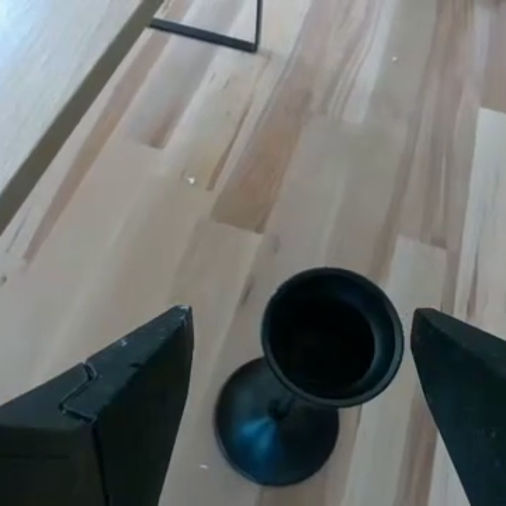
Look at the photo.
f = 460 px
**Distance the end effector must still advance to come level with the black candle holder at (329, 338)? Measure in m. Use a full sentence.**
In the pointing direction, the distance still to close between the jaws and the black candle holder at (329, 338) is 0.010 metres.

